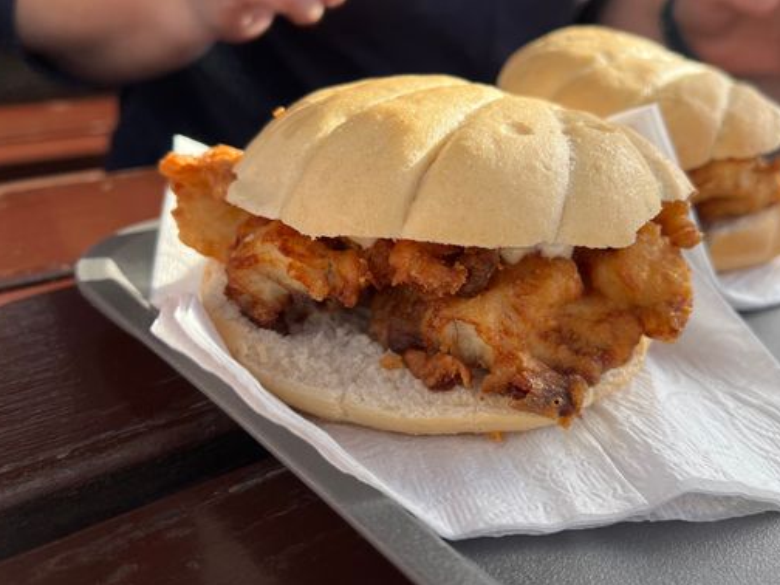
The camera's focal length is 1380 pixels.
The bun top at (x=451, y=169) is how far from the bun bottom at (x=359, y=376)? Around 54 mm.
how far is the white paper napkin at (x=605, y=454) from the fried fish fillet at (x=454, y=291) in real life Around 51 mm.
In this picture, how far from the camera is the bun bottom at (x=359, y=376)? Around 324 mm.
Could you estimate how far the point at (x=51, y=342) is from the camera? Around 353 mm.
From this vantage point, how far off is the white paper napkin at (x=605, y=454)? Around 317 mm.
the depth at the fried fish fillet at (x=454, y=291)? Around 318 mm.
